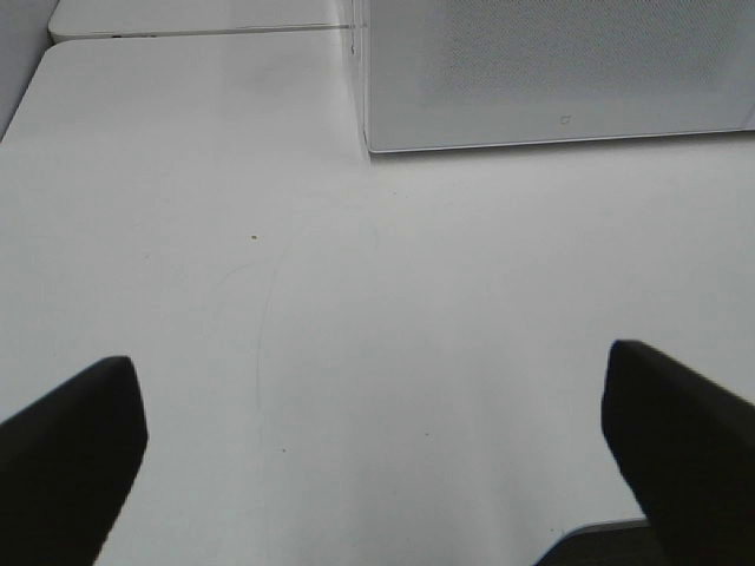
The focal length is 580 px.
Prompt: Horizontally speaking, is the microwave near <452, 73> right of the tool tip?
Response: yes

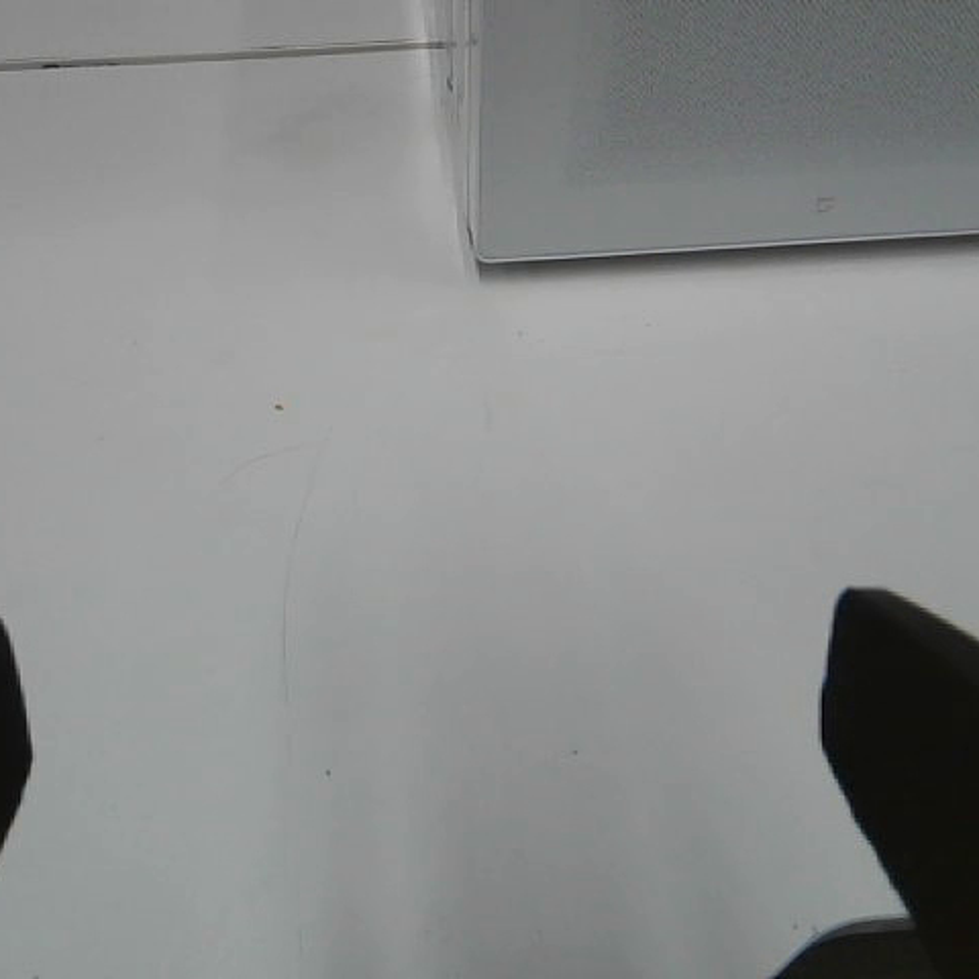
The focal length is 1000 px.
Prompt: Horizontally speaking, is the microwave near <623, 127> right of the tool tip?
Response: yes

